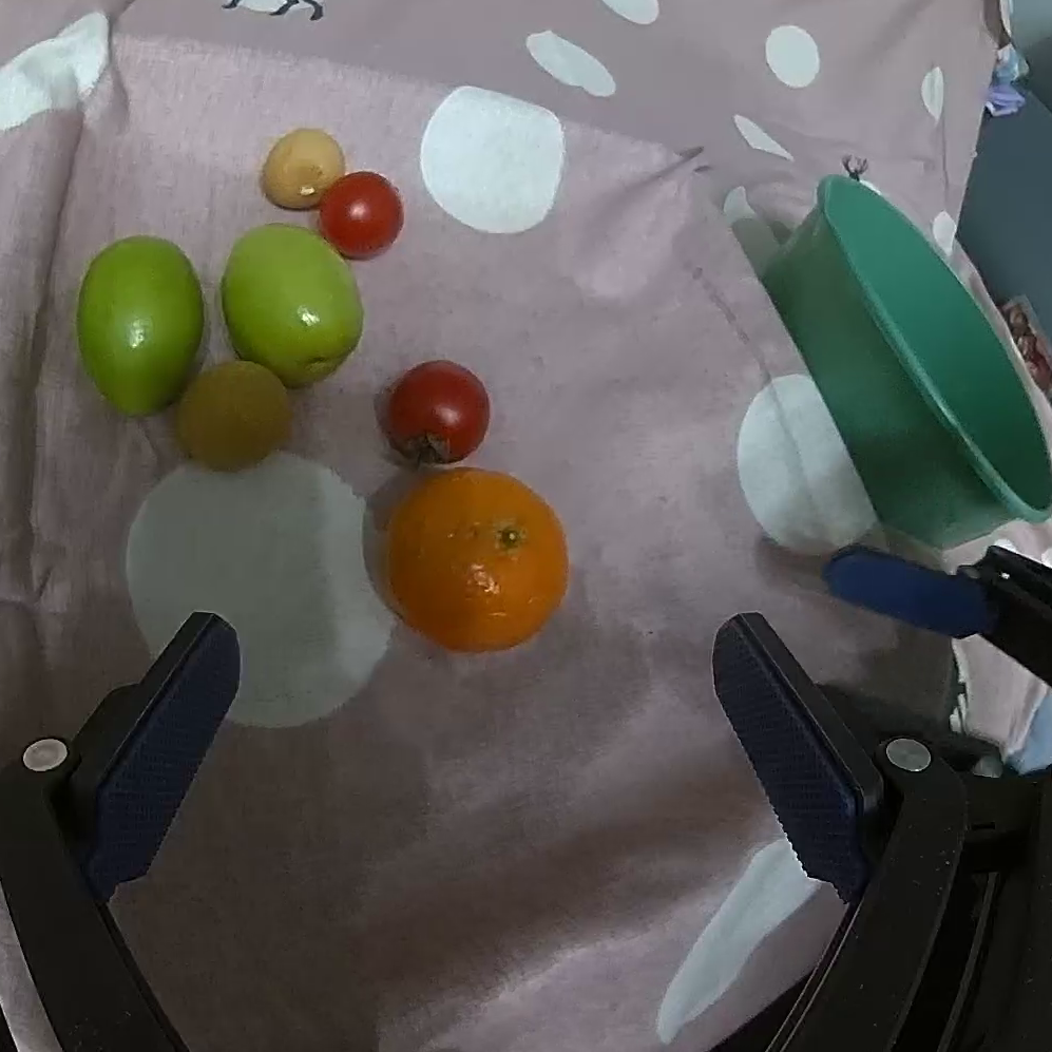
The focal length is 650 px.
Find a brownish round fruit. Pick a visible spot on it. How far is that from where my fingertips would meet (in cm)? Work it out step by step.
Where the fingertips would meet: pixel (478, 607), depth: about 13.1 cm
Brownish round fruit: pixel (232, 416), depth: about 14.4 cm
Ahead = object depth - fingertip depth = 14.4 - 13.1 = 1.3 cm
Right of the fingertips: about -5.7 cm
Down from the fingertips: about -4.0 cm
Distance = sqrt(ahead^2 + right^2 + down^2) = sqrt(1.3^2 + (-5.7)^2 + (-4.0)^2) = 7.1 cm
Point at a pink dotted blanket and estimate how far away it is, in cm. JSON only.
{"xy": [591, 722], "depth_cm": 16.4}
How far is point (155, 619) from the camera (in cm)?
12.8
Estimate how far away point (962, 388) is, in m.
0.332
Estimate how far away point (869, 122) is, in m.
0.553
